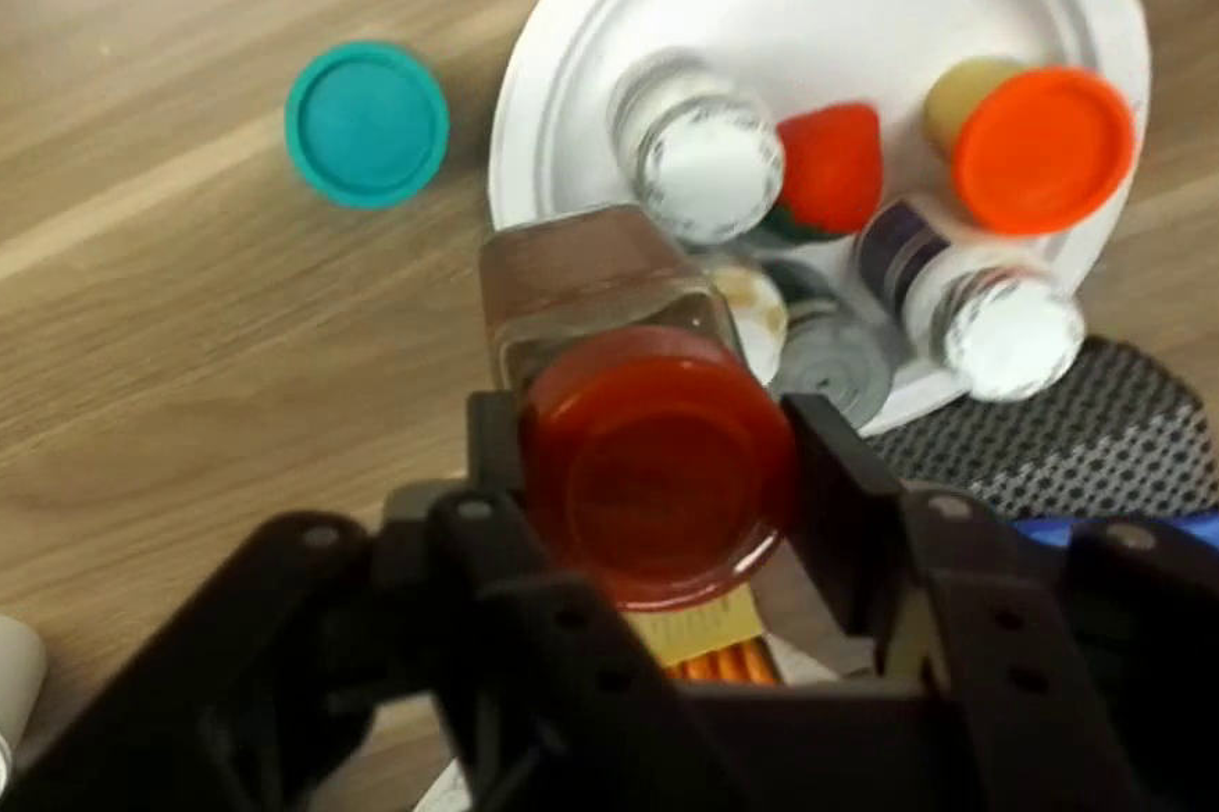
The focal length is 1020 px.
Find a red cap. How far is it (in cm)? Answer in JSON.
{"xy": [656, 427], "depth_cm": 15.2}
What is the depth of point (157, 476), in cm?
43.3
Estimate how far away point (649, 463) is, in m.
0.153
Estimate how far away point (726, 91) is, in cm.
29.2
